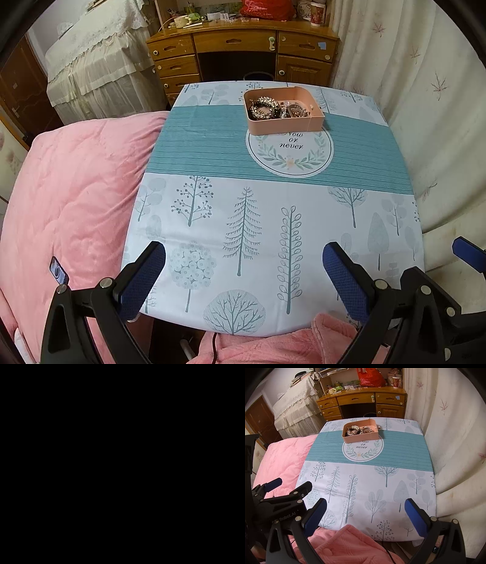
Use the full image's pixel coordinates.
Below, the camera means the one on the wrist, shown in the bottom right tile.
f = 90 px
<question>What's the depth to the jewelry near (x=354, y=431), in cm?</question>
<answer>roughly 46.9 cm</answer>
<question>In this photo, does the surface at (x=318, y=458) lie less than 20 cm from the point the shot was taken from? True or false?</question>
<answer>false</answer>
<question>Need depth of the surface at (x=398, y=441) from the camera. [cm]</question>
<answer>roughly 41.8 cm</answer>
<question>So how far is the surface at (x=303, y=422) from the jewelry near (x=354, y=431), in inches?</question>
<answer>roughly 53.2 in</answer>
